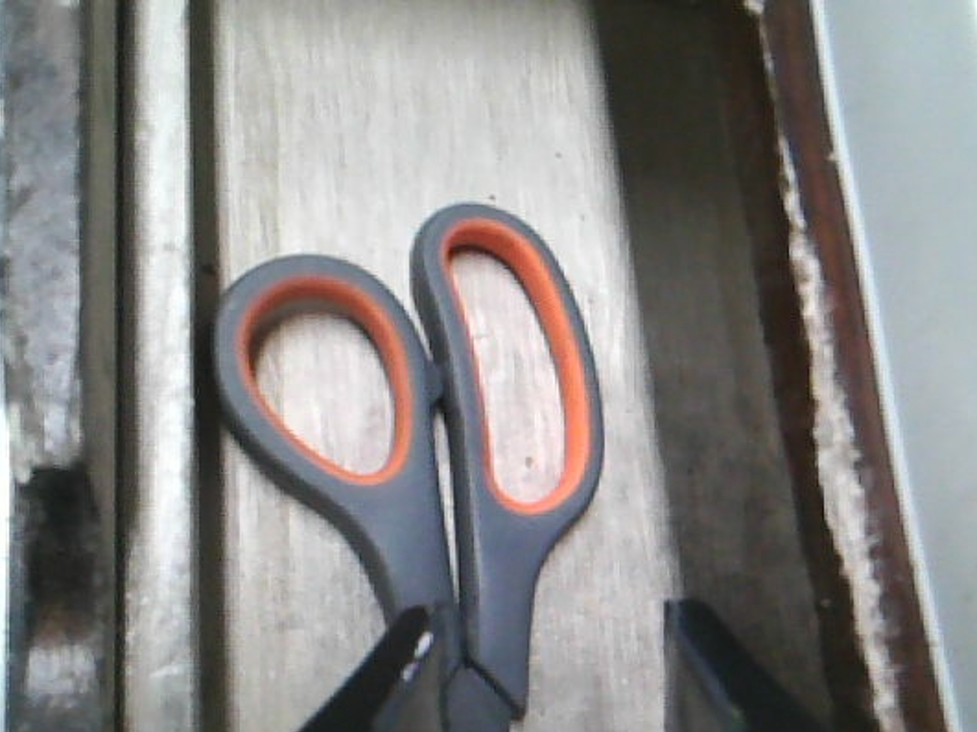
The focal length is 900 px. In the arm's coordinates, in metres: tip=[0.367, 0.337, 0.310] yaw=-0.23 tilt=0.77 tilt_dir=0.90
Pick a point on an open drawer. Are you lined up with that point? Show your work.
Open drawer: at (334, 148)
Where the gripper would land if it went straight down: (438, 690)
Offset right in the picture ≈ -0.026 m
Offset up in the picture ≈ 0.112 m
Picture right, in the arm's axes = (cos(yaw), sin(yaw)) = (cos(-0.23), sin(-0.23)) = (0.974, -0.228)
Picture up, in the arm's axes = (-sin(yaw), cos(yaw)) = (0.228, 0.974)
Move = offset right * picture right + offset up * picture up = -0.026 * (0.974, -0.228) + 0.112 * (0.228, 0.974) = (0.000, 0.115) m
Goal = tip + move = (0.367, 0.337) + (0.000, 0.115) = (0.367, 0.452) m
Distance to move = sqrt(0.000^2 + 0.115^2) = 0.115 m
Lined up (within 0.02 m)? 0.115 >= 0.02, so no
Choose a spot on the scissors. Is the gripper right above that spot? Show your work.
Scissors: at (485, 590)
Where the gripper would land if it went straight down: (438, 690)
Offset right in the picture ≈ 0.006 m
Offset up in the picture ≈ 0.017 m
Picture right, in the arm's axes = (cos(yaw), sin(yaw)) = (cos(-0.23), sin(-0.23)) = (0.974, -0.228)
Picture up, in the arm's axes = (-sin(yaw), cos(yaw)) = (0.228, 0.974)
Move = offset right * picture right + offset up * picture up = 0.006 * (0.974, -0.228) + 0.017 * (0.228, 0.974) = (0.010, 0.015) m
Goal = tip + move = (0.367, 0.337) + (0.010, 0.015) = (0.377, 0.352) m
Distance to move = sqrt(0.010^2 + 0.015^2) = 0.018 m
Lined up (within 0.02 m)? 0.018 < 0.02, so yes
